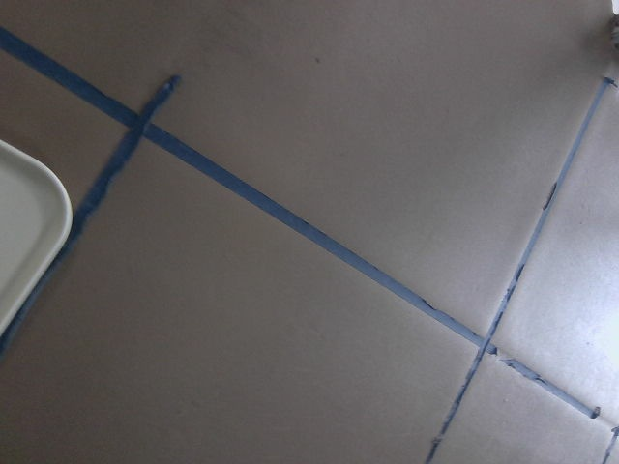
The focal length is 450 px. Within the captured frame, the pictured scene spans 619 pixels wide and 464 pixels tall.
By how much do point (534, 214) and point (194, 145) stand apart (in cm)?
37.5

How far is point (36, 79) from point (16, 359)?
0.16 m

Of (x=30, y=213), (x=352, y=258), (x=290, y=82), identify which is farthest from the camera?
(x=352, y=258)

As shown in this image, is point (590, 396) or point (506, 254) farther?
point (590, 396)

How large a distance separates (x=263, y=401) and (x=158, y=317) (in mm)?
110

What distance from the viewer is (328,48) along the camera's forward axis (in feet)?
1.08

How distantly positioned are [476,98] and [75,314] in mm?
371

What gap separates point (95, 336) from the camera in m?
0.28

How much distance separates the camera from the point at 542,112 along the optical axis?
1.536ft

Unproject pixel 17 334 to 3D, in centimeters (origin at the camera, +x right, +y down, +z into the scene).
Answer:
(-16.6, 5.7, 25.5)

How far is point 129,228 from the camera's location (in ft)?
0.91

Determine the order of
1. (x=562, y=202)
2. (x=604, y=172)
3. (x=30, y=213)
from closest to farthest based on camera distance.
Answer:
(x=30, y=213) < (x=562, y=202) < (x=604, y=172)

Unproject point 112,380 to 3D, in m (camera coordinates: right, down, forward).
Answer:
(-0.125, 0.093, 0.286)

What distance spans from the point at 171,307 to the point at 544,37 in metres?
0.44

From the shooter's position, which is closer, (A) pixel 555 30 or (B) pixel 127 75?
(B) pixel 127 75

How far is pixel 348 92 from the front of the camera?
13.55 inches

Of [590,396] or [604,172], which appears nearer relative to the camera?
[604,172]

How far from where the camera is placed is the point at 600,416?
2.101 feet

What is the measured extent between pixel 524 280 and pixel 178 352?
0.38 m

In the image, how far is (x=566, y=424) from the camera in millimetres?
593

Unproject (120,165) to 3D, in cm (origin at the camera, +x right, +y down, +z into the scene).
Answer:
(-11.4, -4.1, 27.0)

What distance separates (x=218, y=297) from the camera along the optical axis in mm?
314

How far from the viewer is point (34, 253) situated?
24.9cm
